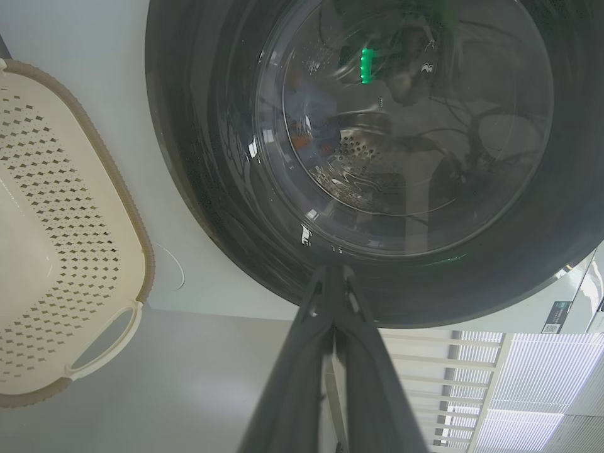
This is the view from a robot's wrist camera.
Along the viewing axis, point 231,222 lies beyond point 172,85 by 7.1 cm.
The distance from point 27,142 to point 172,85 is 20.2 cm.
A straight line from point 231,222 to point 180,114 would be 12.6 cm long.
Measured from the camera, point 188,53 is 28.4 cm away.
